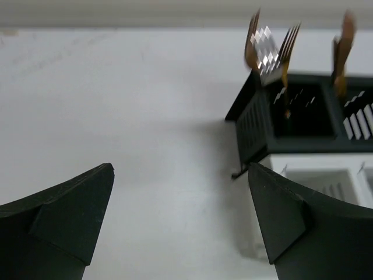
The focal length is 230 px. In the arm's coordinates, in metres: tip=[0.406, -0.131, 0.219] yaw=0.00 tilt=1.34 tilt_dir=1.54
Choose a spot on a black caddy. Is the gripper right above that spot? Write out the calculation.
Black caddy: at (291, 116)
Spot straight below the gripper: (167, 214)
Offset right in the image ≈ 0.158 m
Offset up in the image ≈ 0.112 m
Image right, in the arm's axes = (cos(yaw), sin(yaw)) = (cos(0.00), sin(0.00)) = (1.000, 0.000)
Image up, in the arm's axes = (-sin(yaw), cos(yaw)) = (0.000, 1.000)
Move = offset right * image right + offset up * image up = 0.158 * (1.000, 0.000) + 0.112 * (0.000, 1.000) = (0.158, 0.112) m
New position = tip + move = (0.406, -0.131) + (0.158, 0.112) = (0.564, -0.019) m
Distance to move = sqrt(0.158^2 + 0.112^2) = 0.194 m
Lined up (within 0.02 m)? 0.194 >= 0.02, so no
